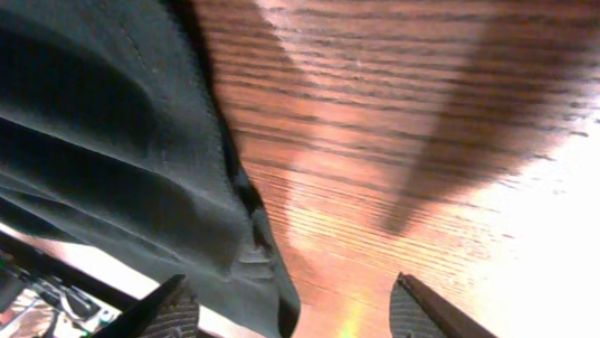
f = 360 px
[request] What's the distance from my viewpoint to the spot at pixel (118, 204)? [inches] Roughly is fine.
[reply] 5 in from the camera.
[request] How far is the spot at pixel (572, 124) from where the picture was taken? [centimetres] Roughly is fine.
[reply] That's 6 cm.
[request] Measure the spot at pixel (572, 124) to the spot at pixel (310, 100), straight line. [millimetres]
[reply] About 47 mm apart.
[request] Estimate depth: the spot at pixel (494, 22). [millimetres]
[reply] Around 52 mm.
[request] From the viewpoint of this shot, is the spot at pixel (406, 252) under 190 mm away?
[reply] yes
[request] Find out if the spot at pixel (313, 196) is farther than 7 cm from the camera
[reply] yes
